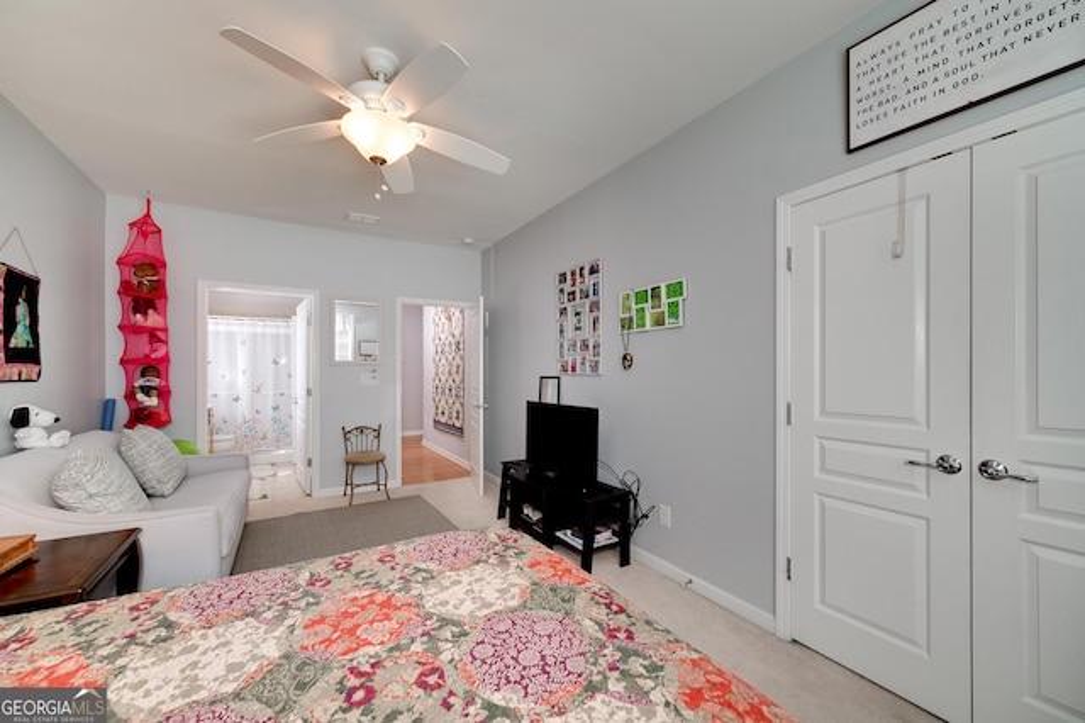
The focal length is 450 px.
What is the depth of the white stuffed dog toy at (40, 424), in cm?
234.7
